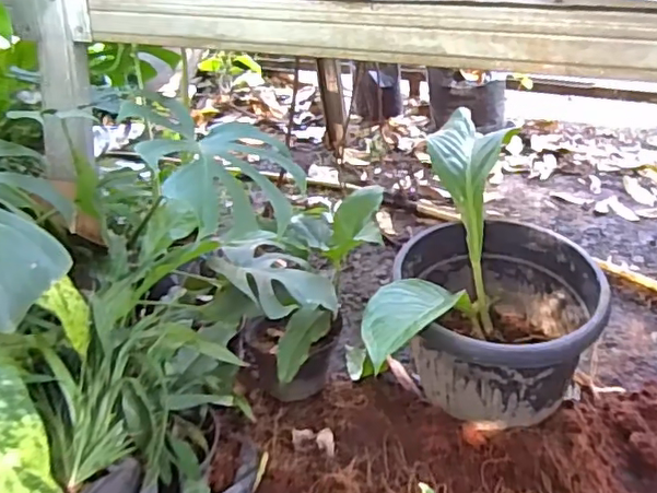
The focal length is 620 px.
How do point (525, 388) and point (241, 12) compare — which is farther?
point (525, 388)

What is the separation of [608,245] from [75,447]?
3.924 feet

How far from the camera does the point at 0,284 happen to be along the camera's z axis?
24.95 inches

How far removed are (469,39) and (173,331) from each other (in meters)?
0.552

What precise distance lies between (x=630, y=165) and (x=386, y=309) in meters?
1.143

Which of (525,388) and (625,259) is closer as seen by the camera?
(525,388)

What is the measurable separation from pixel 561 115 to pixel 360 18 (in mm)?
1481

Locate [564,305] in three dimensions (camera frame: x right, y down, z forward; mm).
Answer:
(413, 96, 1090)

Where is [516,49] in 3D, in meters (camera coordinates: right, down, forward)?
(0.218, -0.227, 0.674)

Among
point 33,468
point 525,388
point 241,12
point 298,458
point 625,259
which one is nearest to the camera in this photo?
point 33,468

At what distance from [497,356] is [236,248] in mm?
410

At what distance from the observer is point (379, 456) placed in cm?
101.7

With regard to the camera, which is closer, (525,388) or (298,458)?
(525,388)

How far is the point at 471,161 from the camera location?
114.7cm

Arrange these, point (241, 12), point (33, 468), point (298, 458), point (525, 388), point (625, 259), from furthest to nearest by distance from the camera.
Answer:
point (625, 259)
point (298, 458)
point (525, 388)
point (241, 12)
point (33, 468)

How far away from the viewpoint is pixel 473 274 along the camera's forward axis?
111.9 cm

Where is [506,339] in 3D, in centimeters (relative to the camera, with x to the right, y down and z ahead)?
(32.4, 15.9, 114.5)

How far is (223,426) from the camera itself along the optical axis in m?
1.092

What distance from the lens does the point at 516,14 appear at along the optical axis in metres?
0.660

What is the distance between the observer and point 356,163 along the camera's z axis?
72.08 inches

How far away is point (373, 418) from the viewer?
3.523 feet

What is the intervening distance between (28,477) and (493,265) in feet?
2.694

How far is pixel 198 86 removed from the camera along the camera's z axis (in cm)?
234.2
